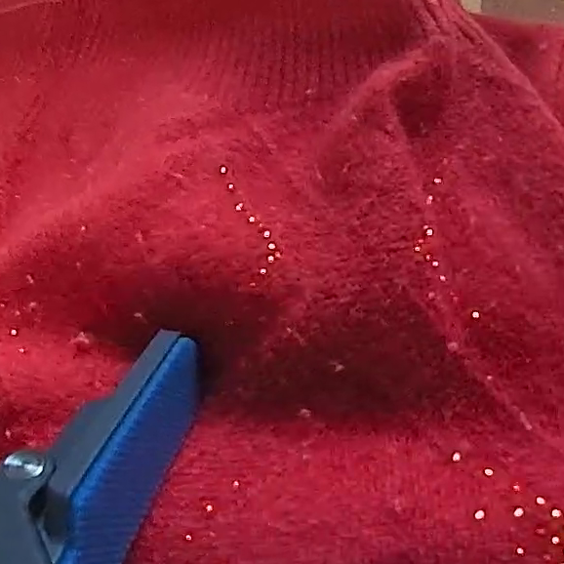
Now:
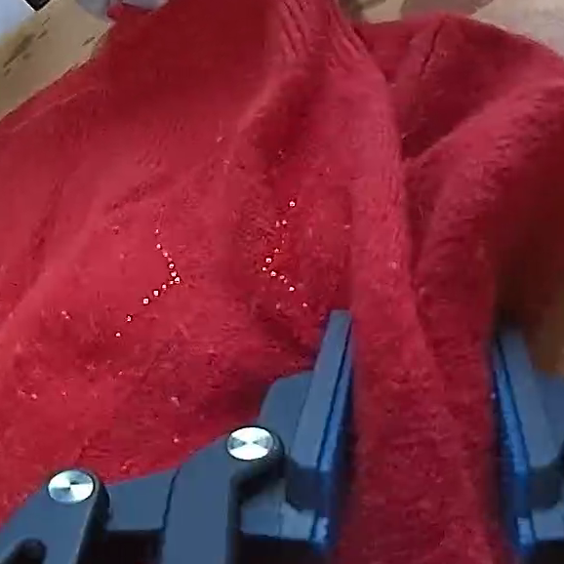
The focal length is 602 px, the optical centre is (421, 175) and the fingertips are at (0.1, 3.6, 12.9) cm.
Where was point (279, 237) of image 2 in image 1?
[430, 217]
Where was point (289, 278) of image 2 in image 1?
[443, 265]
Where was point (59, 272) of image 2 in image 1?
[88, 204]
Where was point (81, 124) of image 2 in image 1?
[78, 31]
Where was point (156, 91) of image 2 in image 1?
[201, 16]
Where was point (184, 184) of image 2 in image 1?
[257, 132]
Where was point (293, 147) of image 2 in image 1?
[435, 122]
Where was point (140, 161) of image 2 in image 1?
[183, 92]
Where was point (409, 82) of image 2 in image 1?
[549, 88]
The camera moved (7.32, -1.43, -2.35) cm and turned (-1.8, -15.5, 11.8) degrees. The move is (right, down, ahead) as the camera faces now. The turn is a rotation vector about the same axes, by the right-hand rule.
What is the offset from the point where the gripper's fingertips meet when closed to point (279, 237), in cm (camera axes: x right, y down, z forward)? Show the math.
Match in image 1: (430, 217)
Lens distortion: small
Corrected for the turn = (430, 217) rotated by (1.8, 15.5, -11.8) degrees = (603, 179)
Shift in x = 603 - 279 = 324 px
Pixels from centre = 603 - 421 = 182 px
Depth = (focal length * move right - pixels from centre * move ahead) / shift = (602 * 7.32 - 182 * (-2.35)) / 324 = (4406.64 - (-427.7)) / 324 = 4834.34 / 324 = 14.9 cm
Right of the camera = (x - centre x) * depth / focal length = (279 - 421) * 14.9 / 602 = -3.5 cm
Down from the camera = (y - centre y) * depth / focal length = (237 - 175) * 14.9 / 602 = 1.5 cm
From the fingertips = (right, down, depth) - fingertips = (-3.5, 1.5, 14.9) - (0.1, 3.6, 12.9) = (-3.6, -2.1, 2.0) cm
If I closed now, would that point be between the fingertips? no
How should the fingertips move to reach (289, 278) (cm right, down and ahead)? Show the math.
Match in image 1: (443, 265)
Lens distortion: small
Corrected for the turn = (443, 265) rotated by (1.8, 15.5, -11.8) degrees = (628, 226)
Shift in x = 628 - 289 = 339 px
Pixels from centre = 628 - 421 = 207 px
Depth = (focal length * move right - pixels from centre * move ahead) / shift = (602 * 7.32 - 207 * (-2.35)) / 339 = (4406.64 - (-486.45)) / 339 = 4893.09 / 339 = 14.4 cm
Right of the camera ~ -3.3 cm
Down from the camera ~ 2.6 cm
From the fingertips = (right, down, depth) - fingertips = (-3.3, 2.6, 14.4) - (0.1, 3.6, 12.9) = (-3.4, -1.0, 1.5) cm
If I closed now, would that point be between the fingertips? no
